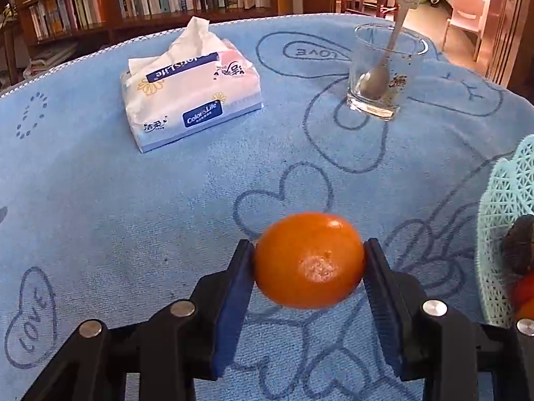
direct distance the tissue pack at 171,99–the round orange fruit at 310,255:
0.211 metres
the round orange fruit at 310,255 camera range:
0.101 metres
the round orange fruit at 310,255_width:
0.037 metres
